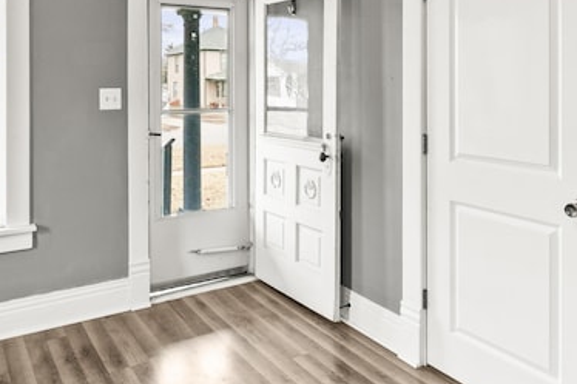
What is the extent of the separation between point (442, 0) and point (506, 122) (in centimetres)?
64

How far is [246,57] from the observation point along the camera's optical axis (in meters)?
3.75

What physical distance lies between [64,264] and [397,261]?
184 centimetres

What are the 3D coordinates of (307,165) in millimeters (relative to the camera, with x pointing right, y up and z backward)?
(106, 156, -3279)

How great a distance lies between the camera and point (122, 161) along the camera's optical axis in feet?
10.4

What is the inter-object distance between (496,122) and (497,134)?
51mm

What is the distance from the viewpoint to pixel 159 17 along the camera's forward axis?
3378 millimetres

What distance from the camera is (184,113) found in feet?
11.7

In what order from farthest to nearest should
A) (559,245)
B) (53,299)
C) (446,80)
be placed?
(53,299)
(446,80)
(559,245)

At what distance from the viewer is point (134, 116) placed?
318 cm

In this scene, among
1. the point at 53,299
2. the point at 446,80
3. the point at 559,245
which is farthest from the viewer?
the point at 53,299

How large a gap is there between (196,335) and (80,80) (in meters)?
1.56

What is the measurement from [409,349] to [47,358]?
5.91ft

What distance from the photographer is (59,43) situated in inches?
114

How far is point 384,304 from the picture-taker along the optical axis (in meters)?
2.98

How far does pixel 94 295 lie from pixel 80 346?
39cm

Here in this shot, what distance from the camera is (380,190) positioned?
9.72 ft

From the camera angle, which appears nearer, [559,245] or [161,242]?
[559,245]

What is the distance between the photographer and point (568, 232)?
212 cm

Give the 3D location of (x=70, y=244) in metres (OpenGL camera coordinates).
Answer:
(-1.25, -0.30, -3.06)

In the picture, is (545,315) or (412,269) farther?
(412,269)

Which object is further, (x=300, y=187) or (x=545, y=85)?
(x=300, y=187)

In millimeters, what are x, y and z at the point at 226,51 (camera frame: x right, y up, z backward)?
(-429, 952, -3699)
